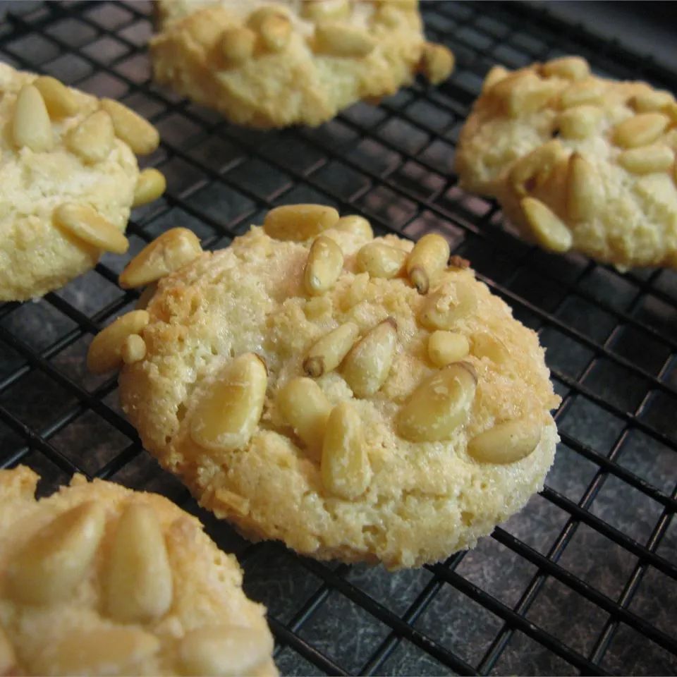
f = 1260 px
- the cookie at <335, 388> depth estimate (centimeters): 15.6
- the pine nut at <137, 568> depth (from camera) (centimeters): 13.3
- camera range to the surface at <203, 353> (centimeters): 16.1
- true distance the cookie at <335, 388> to the pine nut at <137, 568> (centimeters): 3.5
- the surface at <401, 385> / the surface at <203, 353> distance (centimeters): 2.6
- camera range to the surface at <401, 385> (centimeters): 15.6
